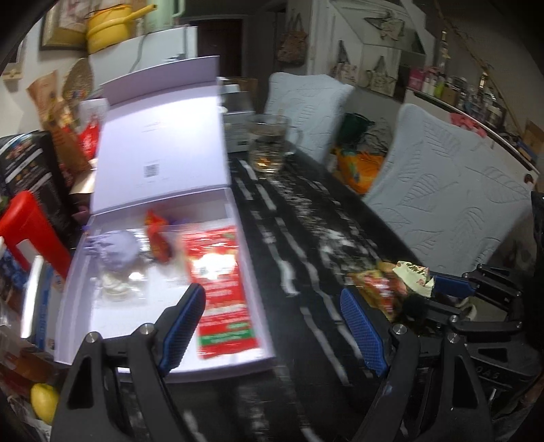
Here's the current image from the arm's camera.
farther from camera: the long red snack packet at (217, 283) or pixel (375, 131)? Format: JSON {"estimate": "pixel (375, 131)"}
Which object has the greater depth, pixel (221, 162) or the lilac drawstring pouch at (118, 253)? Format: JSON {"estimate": "pixel (221, 162)"}
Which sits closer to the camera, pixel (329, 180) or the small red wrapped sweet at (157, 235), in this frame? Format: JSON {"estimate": "small red wrapped sweet at (157, 235)"}
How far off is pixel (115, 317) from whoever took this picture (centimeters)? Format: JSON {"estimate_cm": 18.3}
